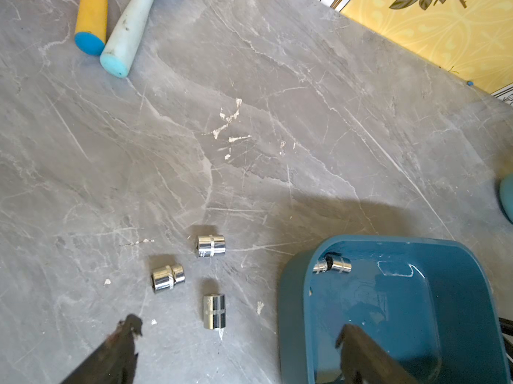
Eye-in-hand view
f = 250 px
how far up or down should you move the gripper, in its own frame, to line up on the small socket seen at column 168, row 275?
Down: 2.2 in.

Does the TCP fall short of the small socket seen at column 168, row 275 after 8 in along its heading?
No.

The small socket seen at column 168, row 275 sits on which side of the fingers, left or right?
Left.

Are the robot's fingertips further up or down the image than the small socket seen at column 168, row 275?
Down.

